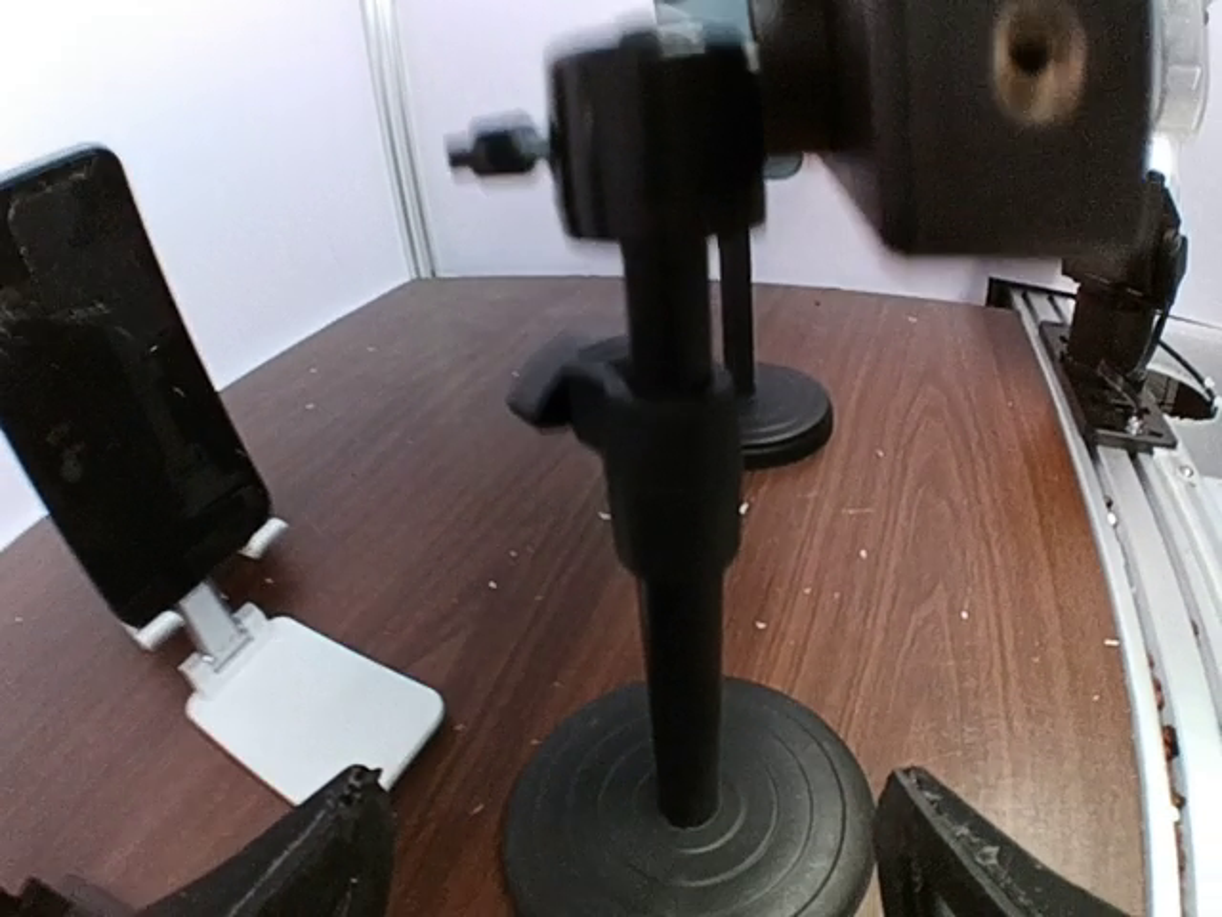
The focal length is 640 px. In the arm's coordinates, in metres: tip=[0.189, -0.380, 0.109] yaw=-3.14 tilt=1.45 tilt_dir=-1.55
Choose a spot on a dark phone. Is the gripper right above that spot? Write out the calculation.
Dark phone: at (117, 425)
Spot straight below the gripper: below the picture
Offset right in the picture ≈ -0.155 m
Offset up in the picture ≈ 0.086 m
Picture right, in the arm's axes = (cos(yaw), sin(yaw)) = (cos(-3.14), sin(-3.14)) = (-1.000, -0.002)
Picture up, in the arm's axes = (-sin(yaw), cos(yaw)) = (0.002, -1.000)
Move = offset right × picture right + offset up × picture up = -0.155 × (-1.000, -0.002) + 0.086 × (0.002, -1.000) = (0.155, -0.086) m
Target = tip + move = (0.189, -0.380) + (0.155, -0.086) = (0.344, -0.466) m
Distance to move = √(0.155² + (-0.086)²) = 0.177 m
Lined up (within 0.02 m)? 0.177 ≥ 0.02, so no
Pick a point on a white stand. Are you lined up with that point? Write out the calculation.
White stand: at (287, 698)
Spot straight below the gripper: below the picture
Offset right in the picture ≈ -0.150 m
Offset up in the picture ≈ 0.091 m
Picture right, in the arm's axes = (cos(yaw), sin(yaw)) = (cos(-3.14), sin(-3.14)) = (-1.000, -0.002)
Picture up, in the arm's axes = (-sin(yaw), cos(yaw)) = (0.002, -1.000)
Move = offset right × picture right + offset up × picture up = -0.150 × (-1.000, -0.002) + 0.091 × (0.002, -1.000) = (0.150, -0.091) m
Target = tip + move = (0.189, -0.380) + (0.150, -0.091) = (0.339, -0.471) m
Distance to move = √(0.150² + (-0.091)²) = 0.175 m
Lined up (within 0.02 m)? 0.175 ≥ 0.02, so no
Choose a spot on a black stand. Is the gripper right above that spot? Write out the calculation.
Black stand: at (783, 402)
Spot straight below the gripper: below the picture
Offset right in the picture ≈ 0.079 m
Offset up in the picture ≈ 0.286 m
Picture right, in the arm's axes = (cos(yaw), sin(yaw)) = (cos(-3.14), sin(-3.14)) = (-1.000, -0.002)
Picture up, in the arm's axes = (-sin(yaw), cos(yaw)) = (0.002, -1.000)
Move = offset right × picture right + offset up × picture up = 0.079 × (-1.000, -0.002) + 0.286 × (0.002, -1.000) = (-0.078, -0.286) m
Target = tip + move = (0.189, -0.380) + (-0.078, -0.286) = (0.111, -0.666) m
Distance to move = √((-0.078)² + (-0.286)²) = 0.296 m
Lined up (within 0.02 m)? 0.296 ≥ 0.02, so no
